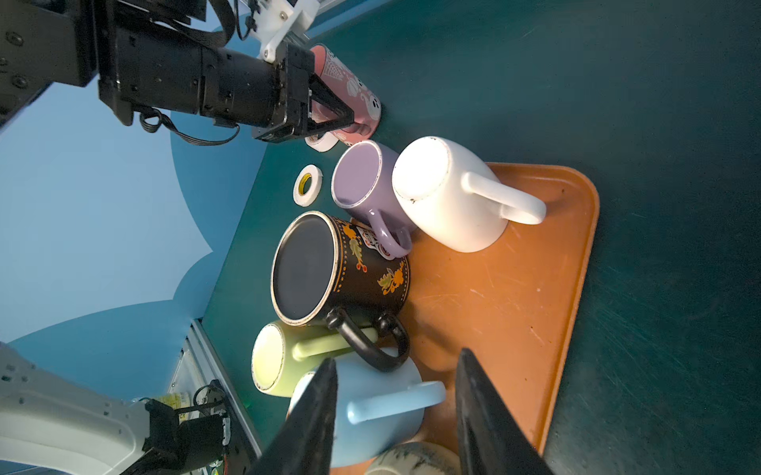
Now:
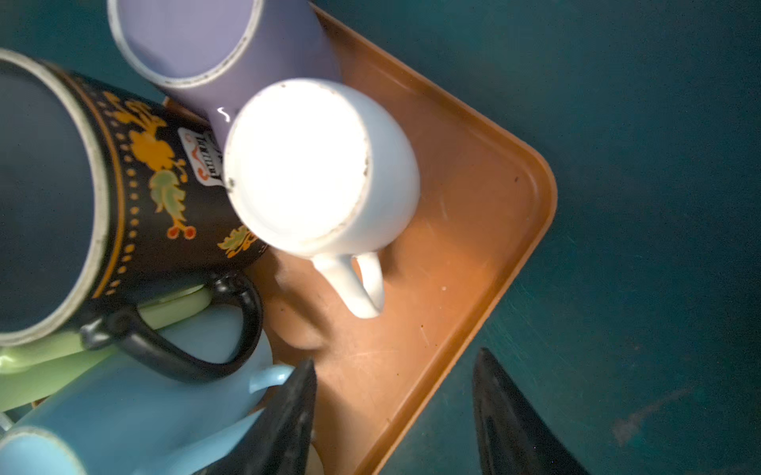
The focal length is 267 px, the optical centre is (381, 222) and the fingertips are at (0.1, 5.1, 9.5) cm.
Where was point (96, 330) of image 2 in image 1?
[331, 315]
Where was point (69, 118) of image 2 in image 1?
[327, 225]
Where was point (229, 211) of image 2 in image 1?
[380, 262]
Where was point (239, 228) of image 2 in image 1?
[387, 274]
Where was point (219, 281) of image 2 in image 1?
[381, 317]
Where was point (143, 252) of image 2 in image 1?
[348, 274]
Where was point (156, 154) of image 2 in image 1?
[350, 233]
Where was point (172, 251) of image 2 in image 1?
[358, 279]
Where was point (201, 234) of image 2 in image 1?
[369, 271]
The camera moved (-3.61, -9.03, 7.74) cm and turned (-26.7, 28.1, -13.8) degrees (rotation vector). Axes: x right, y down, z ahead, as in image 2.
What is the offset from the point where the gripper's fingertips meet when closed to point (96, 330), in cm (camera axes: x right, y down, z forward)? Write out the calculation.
Same point in image 1: (331, 315)
Lens distortion: small
With the camera's turn undone = (331, 315) rotated by (26.7, -28.1, 13.8) degrees = (161, 156)
Parallax in y = 156 − 330 = -174 px
Pixels from centre = 156 − 222 = -66 px
Depth = (focal length × move down − pixels from centre × move ahead) ÷ parallax = (267 × (-9.03) − (-66) × 7.74) ÷ (-174) = (-2411.01 − (-510.84)) ÷ (-174) = -1900.17 ÷ (-174) = 10.9 cm
Right of the camera ≈ -11.7 cm
Down from the camera ≈ 4.2 cm
From the fingertips = (right, down, depth) − fingertips = (-11.7, 4.2, 10.9) − (0.1, 5.1, 9.5) = (-11.8, -0.9, 1.4) cm
If I closed now, would that point be between the fingertips? no
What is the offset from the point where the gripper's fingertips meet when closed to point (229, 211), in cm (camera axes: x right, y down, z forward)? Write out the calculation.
Same point in image 1: (380, 262)
Lens distortion: small
With the camera's turn undone = (380, 262) rotated by (26.7, -28.1, 13.8) degrees = (238, 109)
Parallax in y = 109 − 211 = -102 px
Pixels from centre = 109 − 222 = -113 px
Depth = (focal length × move down − pixels from centre × move ahead) ÷ parallax = (267 × (-9.03) − (-113) × 7.74) ÷ (-102) = (-2411.01 − (-874.62)) ÷ (-102) = -1536.39 ÷ (-102) = 15.1 cm
Right of the camera = (x − centre x) × depth ÷ focal length = (229 − 381) × 15.1 ÷ 267 = -8.6 cm
Down from the camera = (y − centre y) × depth ÷ focal length = (211 − 222) × 15.1 ÷ 267 = -0.6 cm
From the fingertips = (right, down, depth) − fingertips = (-8.6, -0.6, 15.1) − (0.1, 5.1, 9.5) = (-8.7, -5.7, 5.6) cm
If I closed now, would that point be between the fingertips? no
